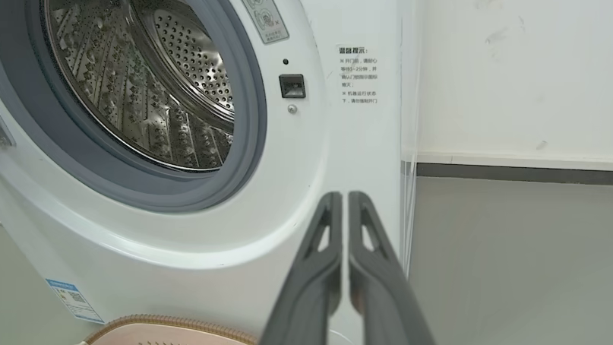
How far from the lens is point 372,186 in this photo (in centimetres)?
35.7

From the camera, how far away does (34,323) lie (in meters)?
0.78

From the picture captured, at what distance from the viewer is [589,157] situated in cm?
84.6

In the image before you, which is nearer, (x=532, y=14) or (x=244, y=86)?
(x=244, y=86)

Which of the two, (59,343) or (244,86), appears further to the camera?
(59,343)

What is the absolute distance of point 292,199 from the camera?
0.42 metres

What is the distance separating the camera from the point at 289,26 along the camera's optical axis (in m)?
0.32

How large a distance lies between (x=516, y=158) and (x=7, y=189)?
1.01 m

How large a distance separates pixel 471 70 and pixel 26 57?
0.81m

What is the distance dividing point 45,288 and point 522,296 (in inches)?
39.49

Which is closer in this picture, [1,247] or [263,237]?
[263,237]

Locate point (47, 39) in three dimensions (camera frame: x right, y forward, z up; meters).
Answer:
(-0.333, 0.505, 0.172)

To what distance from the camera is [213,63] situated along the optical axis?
804 millimetres

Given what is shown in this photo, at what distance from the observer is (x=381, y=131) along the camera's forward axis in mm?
323

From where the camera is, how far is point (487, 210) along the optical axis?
2.855 feet

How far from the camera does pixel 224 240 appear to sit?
49.3 cm

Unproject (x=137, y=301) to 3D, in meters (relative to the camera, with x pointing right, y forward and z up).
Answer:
(-0.270, 0.614, -0.206)

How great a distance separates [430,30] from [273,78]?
60.7 cm

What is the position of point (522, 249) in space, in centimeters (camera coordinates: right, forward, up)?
(45.8, 74.9, -16.3)

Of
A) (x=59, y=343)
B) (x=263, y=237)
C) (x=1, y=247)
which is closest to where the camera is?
(x=263, y=237)

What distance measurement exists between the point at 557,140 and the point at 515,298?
0.43 meters

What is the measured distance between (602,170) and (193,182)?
937 millimetres

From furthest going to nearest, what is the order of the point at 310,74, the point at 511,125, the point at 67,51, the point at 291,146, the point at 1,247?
1. the point at 1,247
2. the point at 511,125
3. the point at 67,51
4. the point at 291,146
5. the point at 310,74
